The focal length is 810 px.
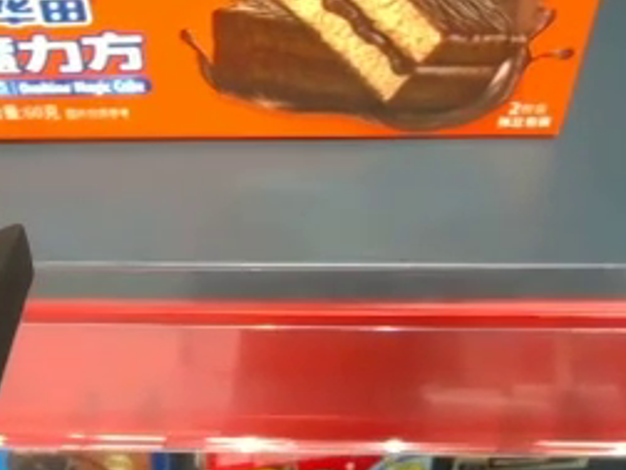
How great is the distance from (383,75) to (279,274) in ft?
0.206

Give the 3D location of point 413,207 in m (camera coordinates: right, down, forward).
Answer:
(0.026, -0.007, 0.210)

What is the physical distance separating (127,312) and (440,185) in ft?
0.287

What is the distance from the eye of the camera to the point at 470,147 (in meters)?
0.229

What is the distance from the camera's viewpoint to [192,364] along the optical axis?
0.194 m

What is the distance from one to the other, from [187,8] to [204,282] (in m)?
0.069

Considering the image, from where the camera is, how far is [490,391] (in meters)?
0.197

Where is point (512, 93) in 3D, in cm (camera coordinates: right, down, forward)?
(5.3, -3.7, 22.2)

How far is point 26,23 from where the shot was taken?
21.2cm

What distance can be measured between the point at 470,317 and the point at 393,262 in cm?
2.2

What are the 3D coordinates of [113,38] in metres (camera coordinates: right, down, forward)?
(-0.052, -0.051, 0.214)

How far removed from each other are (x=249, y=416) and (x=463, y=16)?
0.369ft

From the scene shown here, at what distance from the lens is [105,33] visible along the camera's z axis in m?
0.213

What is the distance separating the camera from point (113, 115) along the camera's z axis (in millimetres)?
227

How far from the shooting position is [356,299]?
0.638 feet

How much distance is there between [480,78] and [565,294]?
0.207 feet

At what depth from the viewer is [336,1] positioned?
0.676ft

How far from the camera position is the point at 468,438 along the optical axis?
0.203 metres
